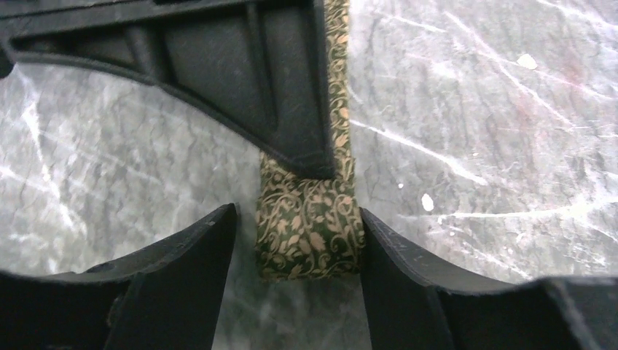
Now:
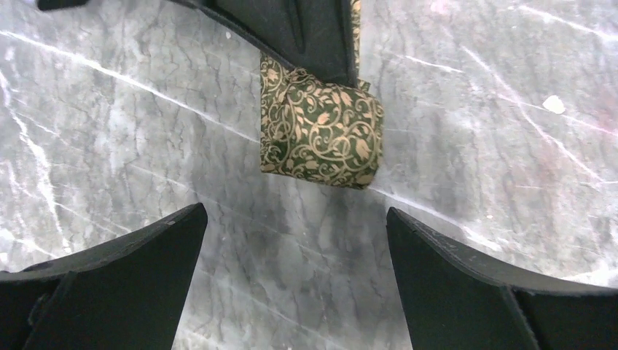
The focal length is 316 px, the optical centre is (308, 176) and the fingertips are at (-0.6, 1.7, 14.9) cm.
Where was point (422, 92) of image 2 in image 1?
[410, 46]
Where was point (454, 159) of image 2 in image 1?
[440, 103]
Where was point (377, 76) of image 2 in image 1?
[369, 31]
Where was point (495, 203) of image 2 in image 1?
[480, 142]
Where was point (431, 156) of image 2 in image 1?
[419, 100]
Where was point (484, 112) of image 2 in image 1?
[466, 65]
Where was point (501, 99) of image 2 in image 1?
[481, 55]
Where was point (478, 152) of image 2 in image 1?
[462, 98]
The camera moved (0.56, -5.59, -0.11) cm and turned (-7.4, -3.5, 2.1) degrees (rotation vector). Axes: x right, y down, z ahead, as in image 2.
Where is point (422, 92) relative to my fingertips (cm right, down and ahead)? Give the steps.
Match in image 1: (410, 46)
Lens distortion: small
Without the rotation = (410, 46) rotated by (7.4, 3.5, -2.1) degrees = (433, -13)
Parallax in y = -13 − 92 = -105 px
Pixels from centre = -13 − 176 = -189 px
Depth = (focal length × move down − pixels from centre × move ahead) / parallax = (316 × (-5.59) − (-189) × (-0.11)) / (-105) = (-1766.44 − 20.79) / (-105) = -1787.23 / (-105) = 17.0 cm
Right of the camera = (x − centre x) × depth / focal length = (422 − 308) × 17.0 / 316 = 6.1 cm
Down from the camera = (y − centre y) × depth / focal length = (92 − 176) × 17.0 / 316 = -4.5 cm
From the fingertips = (right, down, depth) − fingertips = (6.1, -4.5, 17.0) − (-0.6, 1.7, 14.9) = (6.7, -6.2, 2.1) cm
If I closed now, would that point be between the fingertips? no
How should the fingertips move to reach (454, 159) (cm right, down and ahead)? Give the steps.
Match in image 1: (440, 103)
Lens distortion: small
Without the rotation = (440, 103) rotated by (7.4, 3.5, -2.1) degrees = (466, 50)
Parallax in y = 50 − 159 = -109 px
Pixels from centre = 50 − 176 = -126 px
Depth = (focal length × move down − pixels from centre × move ahead) / parallax = (316 × (-5.59) − (-126) × (-0.11)) / (-109) = (-1766.44 − 13.86) / (-109) = -1780.3 / (-109) = 16.3 cm
Right of the camera = (x − centre x) × depth / focal length = (454 − 308) × 16.3 / 316 = 7.5 cm
Down from the camera = (y − centre y) × depth / focal length = (159 − 176) × 16.3 / 316 = -0.9 cm
From the fingertips = (right, down, depth) − fingertips = (7.5, -0.9, 16.3) − (-0.6, 1.7, 14.9) = (8.1, -2.6, 1.4) cm
If I closed now, would that point be between the fingertips? no
